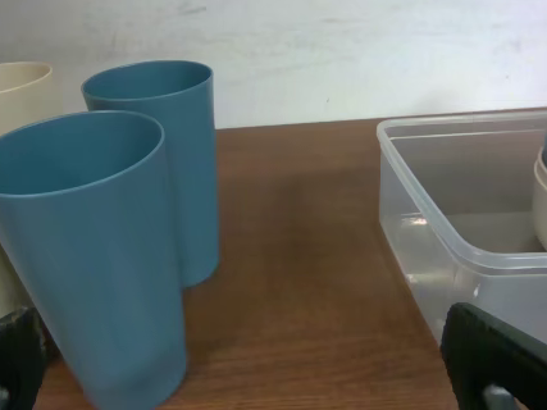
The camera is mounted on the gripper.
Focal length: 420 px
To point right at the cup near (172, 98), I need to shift 4.9 cm to the left and 0.2 cm up.
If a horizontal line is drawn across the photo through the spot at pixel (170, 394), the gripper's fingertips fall above it.
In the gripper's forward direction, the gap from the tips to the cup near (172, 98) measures 19.2 cm.
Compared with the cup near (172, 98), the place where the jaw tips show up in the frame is lower.
